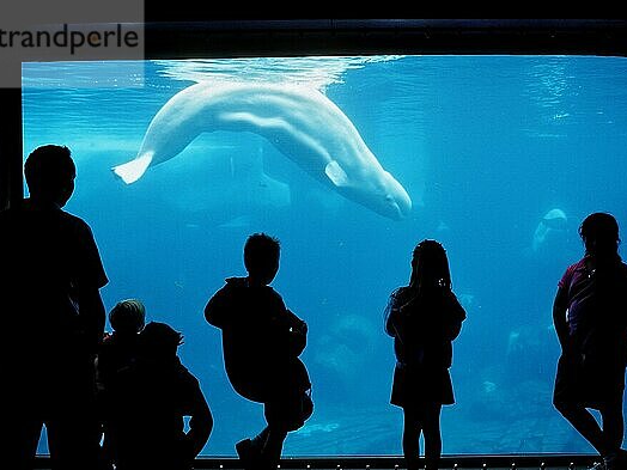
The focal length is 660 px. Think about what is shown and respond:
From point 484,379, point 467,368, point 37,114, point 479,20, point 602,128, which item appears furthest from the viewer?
point 467,368

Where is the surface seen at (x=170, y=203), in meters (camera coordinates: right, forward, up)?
(-12.81, 59.13, 2.79)

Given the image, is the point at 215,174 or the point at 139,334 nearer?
the point at 139,334

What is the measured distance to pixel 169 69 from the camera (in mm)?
16680

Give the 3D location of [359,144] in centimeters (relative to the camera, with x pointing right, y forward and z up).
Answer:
(80, 1138, 158)

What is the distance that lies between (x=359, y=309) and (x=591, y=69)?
46042 mm

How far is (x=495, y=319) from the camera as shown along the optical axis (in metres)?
64.7

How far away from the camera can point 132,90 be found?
62.5 feet

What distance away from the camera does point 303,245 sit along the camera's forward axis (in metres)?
65.0

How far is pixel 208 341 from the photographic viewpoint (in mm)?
47396

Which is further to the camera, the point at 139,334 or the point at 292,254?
the point at 292,254

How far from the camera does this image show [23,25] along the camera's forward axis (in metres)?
4.65

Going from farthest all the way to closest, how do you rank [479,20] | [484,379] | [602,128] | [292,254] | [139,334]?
[292,254] > [602,128] > [484,379] > [479,20] > [139,334]

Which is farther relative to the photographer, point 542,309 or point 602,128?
point 542,309

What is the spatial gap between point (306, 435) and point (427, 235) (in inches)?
1330

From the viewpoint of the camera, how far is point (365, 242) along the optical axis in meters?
66.4

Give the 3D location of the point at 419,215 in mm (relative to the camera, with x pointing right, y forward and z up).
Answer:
(10202, 63233, 1846)

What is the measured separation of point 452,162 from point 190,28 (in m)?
47.8

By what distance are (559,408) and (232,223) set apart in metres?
54.8

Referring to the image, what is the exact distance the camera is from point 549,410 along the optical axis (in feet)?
102

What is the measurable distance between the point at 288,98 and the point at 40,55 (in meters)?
6.29

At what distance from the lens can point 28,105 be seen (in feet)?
68.5

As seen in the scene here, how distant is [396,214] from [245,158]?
40.5 metres
